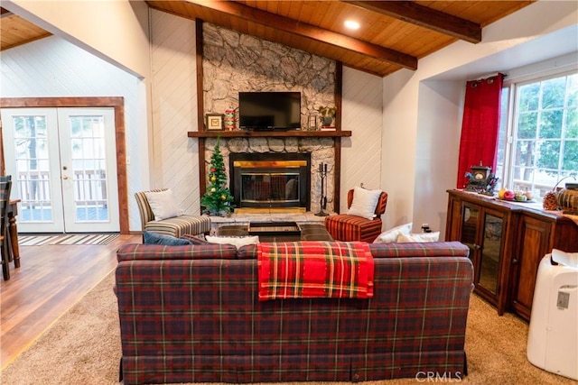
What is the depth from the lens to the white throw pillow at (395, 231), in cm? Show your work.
Edges: (373, 243), (412, 227)
Real size parallel to the image plane ≈ 28.0 cm
Size in pixels = √((412 - 373)² + (243 - 227)²) = 42 px
Focal length ≈ 370 px
Distance = focal length · real size / size in pixels = 370 · 28.0 / 42 = 246.7 cm
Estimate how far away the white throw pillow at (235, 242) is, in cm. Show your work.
Edges: (206, 241), (259, 241)
Real size parallel to the image plane ≈ 33.7 cm
Size in pixels = 259 - 206 = 53 px
Distance = focal length · real size / size in pixels = 370 · 33.7 / 53 = 235.3 cm
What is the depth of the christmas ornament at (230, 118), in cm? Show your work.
Edges: (229, 106), (230, 130)
Real size parallel to the image plane ≈ 36.9 cm
Size in pixels = √((230 - 229)² + (130 - 106)²) = 24 px
Distance = focal length · real size / size in pixels = 370 · 36.9 / 24 = 568.9 cm
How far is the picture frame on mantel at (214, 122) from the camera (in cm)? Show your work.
Edges: (205, 121), (223, 121)
Real size parallel to the image plane ≈ 27.7 cm
Size in pixels = 223 - 205 = 18 px
Distance = focal length · real size / size in pixels = 370 · 27.7 / 18 = 569.4 cm
